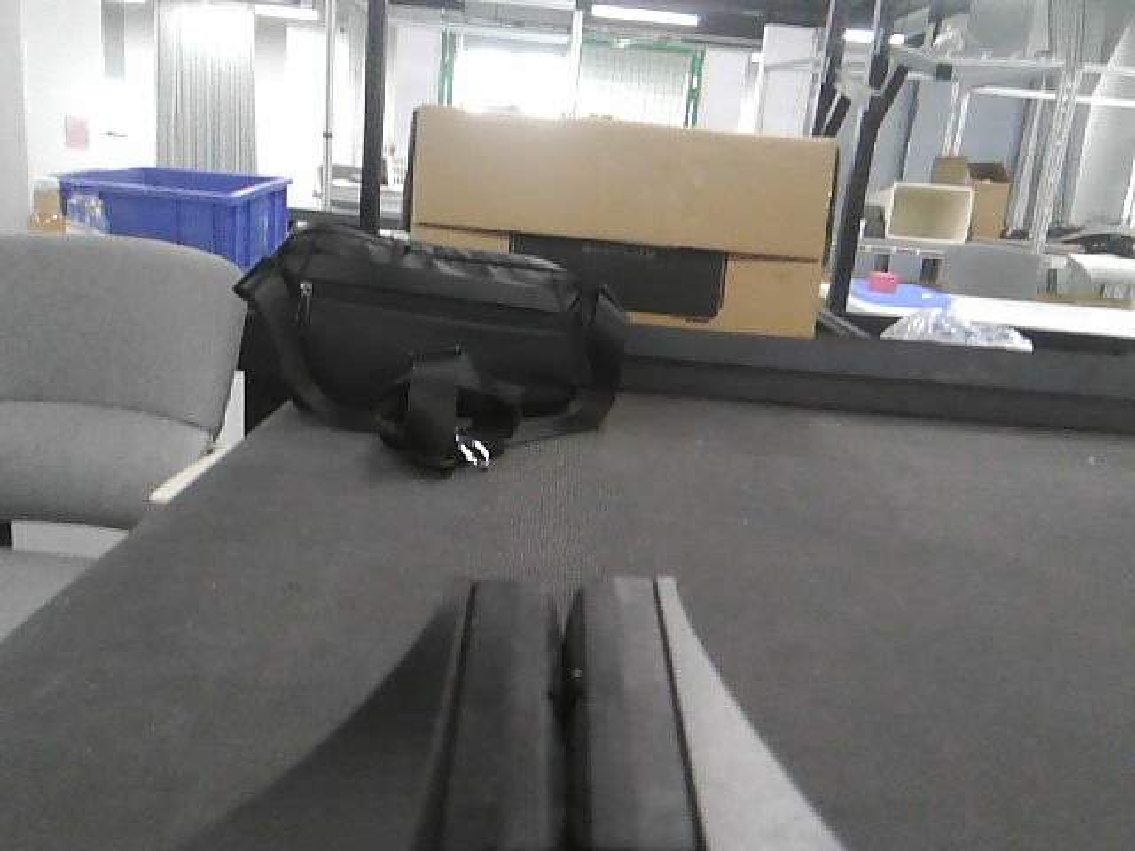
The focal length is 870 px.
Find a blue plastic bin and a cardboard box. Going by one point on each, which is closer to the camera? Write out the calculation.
Blue plastic bin: at (226, 213), depth: about 147.3 cm
Cardboard box: at (687, 213), depth: about 93.7 cm
Comparison: 93.7 < 147.3
Closer: cardboard box
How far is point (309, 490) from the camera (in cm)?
63.6
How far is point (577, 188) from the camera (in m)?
0.93
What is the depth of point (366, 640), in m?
0.45
